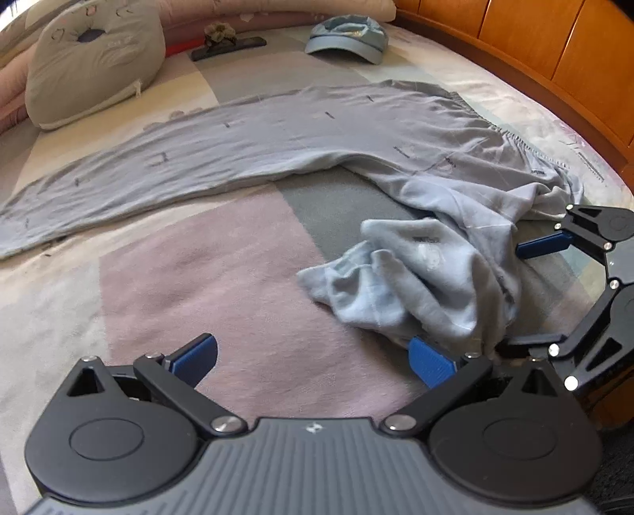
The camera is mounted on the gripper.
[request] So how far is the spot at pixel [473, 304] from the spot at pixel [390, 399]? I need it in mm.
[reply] Roughly 74 millimetres
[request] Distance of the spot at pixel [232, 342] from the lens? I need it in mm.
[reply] Roughly 175 millimetres
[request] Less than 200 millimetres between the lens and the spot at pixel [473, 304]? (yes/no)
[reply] Yes
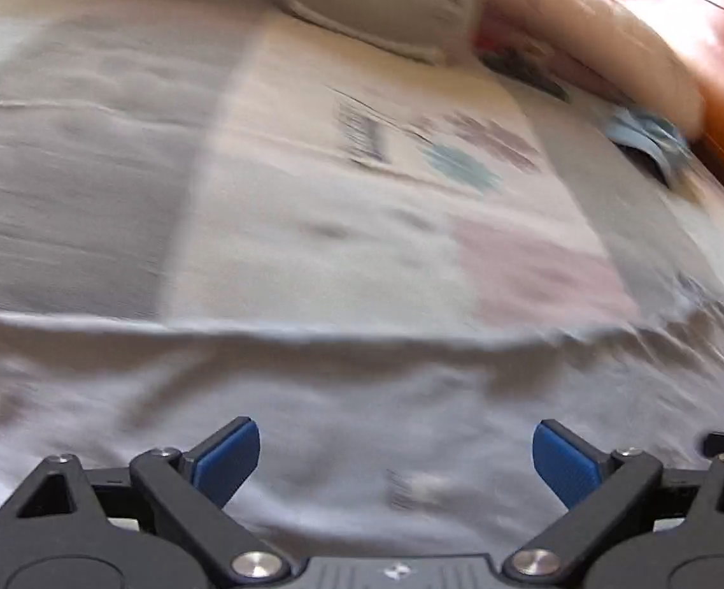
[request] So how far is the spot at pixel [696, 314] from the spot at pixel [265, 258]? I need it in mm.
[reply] Roughly 370 millimetres
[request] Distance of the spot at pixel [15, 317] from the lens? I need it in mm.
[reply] Roughly 165 millimetres
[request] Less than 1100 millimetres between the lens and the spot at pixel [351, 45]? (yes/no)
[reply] Yes
